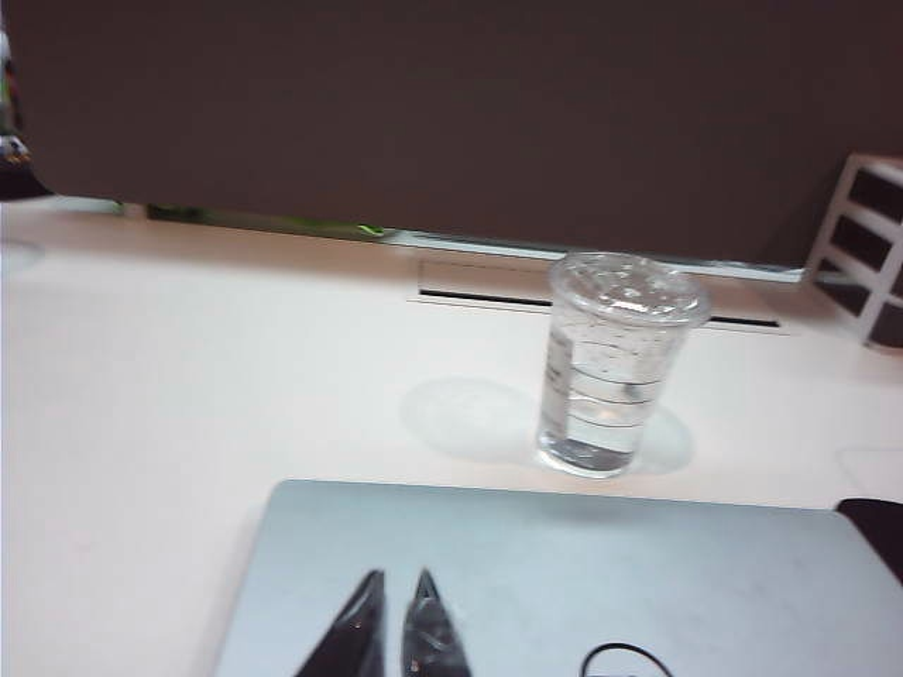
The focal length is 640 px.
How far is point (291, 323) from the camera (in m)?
0.529
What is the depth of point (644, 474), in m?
0.412
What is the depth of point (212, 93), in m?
0.639
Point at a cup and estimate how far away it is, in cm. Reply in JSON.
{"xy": [625, 310], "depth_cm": 33.1}
